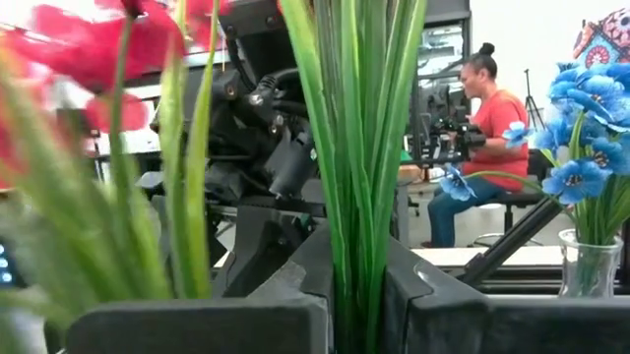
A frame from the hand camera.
proximity winner pixel [501, 314] vs pixel [402, 325]: pixel [501, 314]
pixel [297, 129] range from camera (inches): 7.5
closer to camera (pixel [576, 207] vs pixel [258, 272]): pixel [258, 272]
pixel [258, 272] / pixel [271, 236] distance (inches): 0.8
pixel [501, 314] to pixel [297, 129] dist (inches): 6.5
farther from lens, pixel [271, 236] or pixel [613, 154]: pixel [613, 154]
